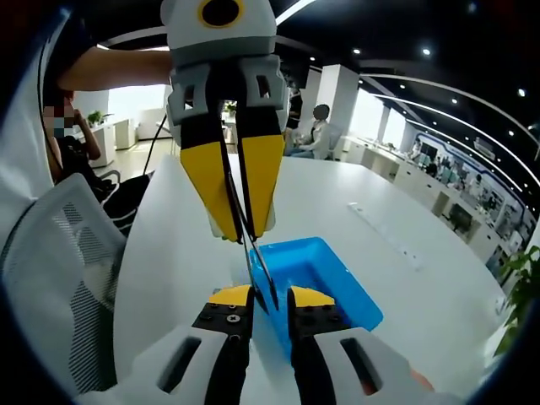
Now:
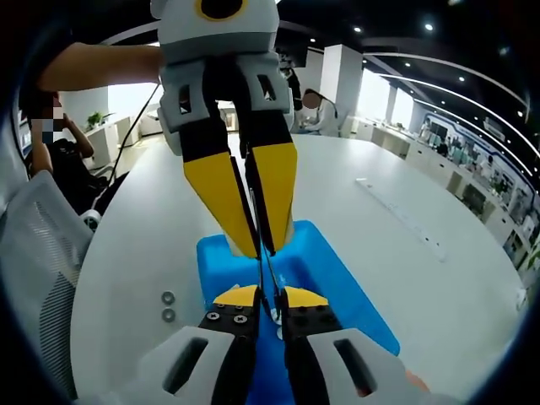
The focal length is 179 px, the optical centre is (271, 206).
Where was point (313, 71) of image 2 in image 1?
[313, 90]
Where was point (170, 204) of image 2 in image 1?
[200, 216]
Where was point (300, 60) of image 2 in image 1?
[301, 80]
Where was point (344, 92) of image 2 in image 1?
[339, 111]
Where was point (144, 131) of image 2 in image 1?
[141, 135]
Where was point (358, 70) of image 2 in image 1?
[353, 90]
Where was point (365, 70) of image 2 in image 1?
[361, 90]
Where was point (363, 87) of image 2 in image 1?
[357, 107]
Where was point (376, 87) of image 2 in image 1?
[370, 107]
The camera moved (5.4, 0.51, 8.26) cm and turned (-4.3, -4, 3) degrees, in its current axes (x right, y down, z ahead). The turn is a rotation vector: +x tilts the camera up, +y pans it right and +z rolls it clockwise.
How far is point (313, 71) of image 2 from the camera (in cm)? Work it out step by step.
Same point in image 1: (313, 90)
Lens distortion: too large to triangulate
Depth ≈ 326.8 cm
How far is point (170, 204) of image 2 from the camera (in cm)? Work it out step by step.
Same point in image 1: (200, 216)
Lens distortion: too large to triangulate
Depth ≈ 27.4 cm
